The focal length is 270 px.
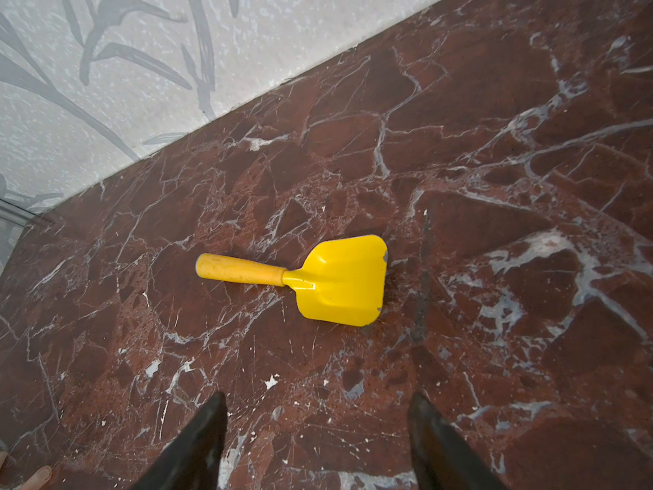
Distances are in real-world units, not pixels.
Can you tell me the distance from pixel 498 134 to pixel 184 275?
1.203 feet

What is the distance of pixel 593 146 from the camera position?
22.0 cm

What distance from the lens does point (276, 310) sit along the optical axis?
26.8 centimetres

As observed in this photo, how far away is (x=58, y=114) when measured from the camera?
18.69 inches

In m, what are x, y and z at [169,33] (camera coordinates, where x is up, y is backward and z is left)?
(0.291, -0.396, 0.230)

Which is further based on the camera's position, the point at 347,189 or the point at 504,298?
the point at 347,189

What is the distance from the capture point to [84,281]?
1.399ft

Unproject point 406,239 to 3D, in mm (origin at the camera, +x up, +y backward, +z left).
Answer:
(4, -246, -69)

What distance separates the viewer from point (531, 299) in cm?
19.5

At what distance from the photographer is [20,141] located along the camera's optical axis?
0.510 m

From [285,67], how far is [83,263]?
0.457 meters

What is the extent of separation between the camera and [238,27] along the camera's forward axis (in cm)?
39.8

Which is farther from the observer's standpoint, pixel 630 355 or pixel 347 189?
pixel 347 189

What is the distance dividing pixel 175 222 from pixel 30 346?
1.009ft

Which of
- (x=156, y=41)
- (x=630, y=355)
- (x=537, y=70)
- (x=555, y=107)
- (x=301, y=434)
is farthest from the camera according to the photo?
(x=156, y=41)

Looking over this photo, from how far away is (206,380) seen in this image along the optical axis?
0.873 feet

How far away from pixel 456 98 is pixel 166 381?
41.0cm
